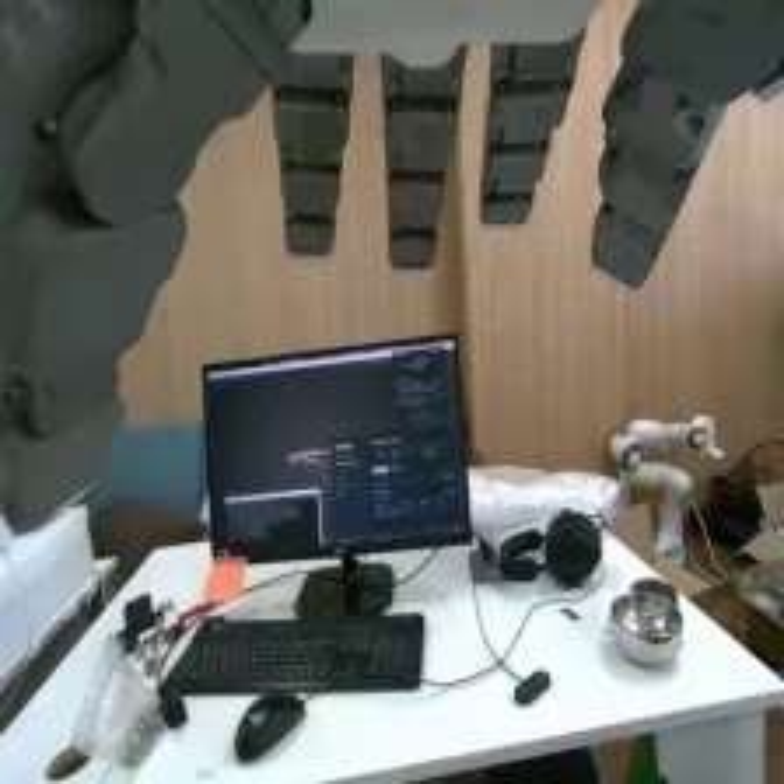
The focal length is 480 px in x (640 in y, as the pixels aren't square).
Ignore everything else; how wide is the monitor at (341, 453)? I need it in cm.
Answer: roughly 53.3 cm
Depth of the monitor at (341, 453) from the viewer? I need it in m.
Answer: roughly 0.996 m
